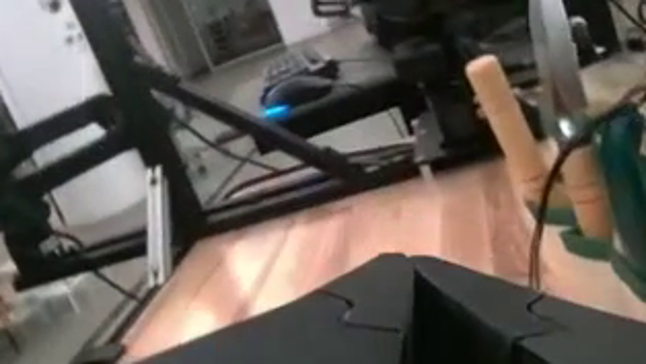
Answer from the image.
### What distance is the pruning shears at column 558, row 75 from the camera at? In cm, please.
28.4 cm

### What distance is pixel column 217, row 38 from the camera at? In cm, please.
479.9 cm

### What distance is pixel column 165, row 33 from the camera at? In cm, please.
474.8 cm

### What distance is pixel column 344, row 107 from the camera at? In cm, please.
108.9 cm

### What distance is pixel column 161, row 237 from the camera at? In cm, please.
78.8 cm

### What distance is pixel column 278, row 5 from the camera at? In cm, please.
486.5 cm

